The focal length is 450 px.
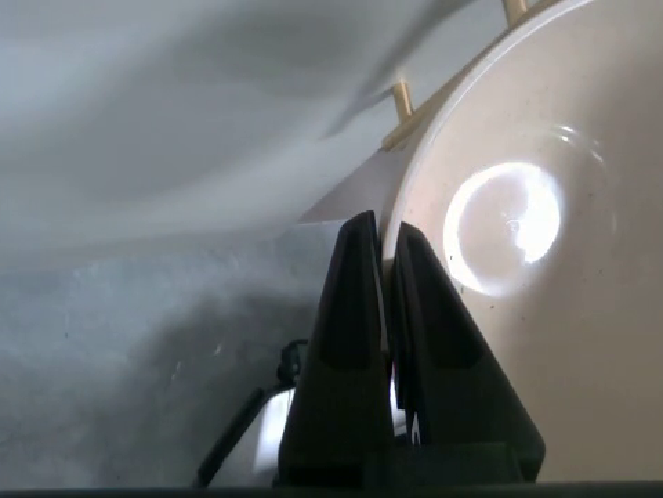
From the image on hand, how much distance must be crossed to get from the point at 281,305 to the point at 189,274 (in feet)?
0.54

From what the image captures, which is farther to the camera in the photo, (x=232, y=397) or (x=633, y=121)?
(x=232, y=397)

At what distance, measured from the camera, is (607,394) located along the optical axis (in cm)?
15.2

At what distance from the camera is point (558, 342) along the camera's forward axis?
6.44 inches

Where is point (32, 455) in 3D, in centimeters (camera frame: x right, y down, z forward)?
(-42.6, 29.5, 64.3)

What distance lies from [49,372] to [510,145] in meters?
0.73

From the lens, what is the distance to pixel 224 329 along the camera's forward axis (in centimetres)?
76.7

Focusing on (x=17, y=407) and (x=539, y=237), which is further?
(x=17, y=407)

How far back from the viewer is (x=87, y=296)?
688 mm

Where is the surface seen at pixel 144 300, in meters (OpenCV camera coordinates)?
(-0.297, 0.083, 0.721)

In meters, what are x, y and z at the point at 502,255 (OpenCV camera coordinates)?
(0.064, 0.002, 0.167)

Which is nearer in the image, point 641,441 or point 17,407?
point 641,441

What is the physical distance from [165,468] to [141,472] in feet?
0.11

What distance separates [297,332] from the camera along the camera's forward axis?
812 mm

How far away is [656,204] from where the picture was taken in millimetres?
154

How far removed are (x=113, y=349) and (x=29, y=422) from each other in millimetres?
143

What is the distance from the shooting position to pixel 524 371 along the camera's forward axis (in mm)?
163

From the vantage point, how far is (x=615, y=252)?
6.39 inches

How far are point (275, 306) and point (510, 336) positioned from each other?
65.9cm

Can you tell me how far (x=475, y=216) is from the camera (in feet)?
0.53

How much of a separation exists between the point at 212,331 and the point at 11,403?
0.29m
